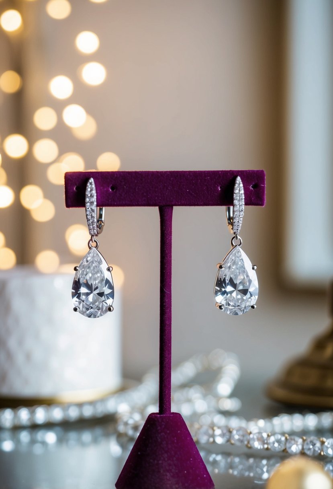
Planning a pinch grasp on the silver drop earring at 93,267: how wide is it? Roughly is fine. Answer: 1 cm
Work out how long the silver drop earring at 93,267 is. Roughly is fine. Answer: 3 cm
What is the real-world size of the burgundy velvet display bar at 166,188 at its longest? Roughly is fine. Answer: 5 cm
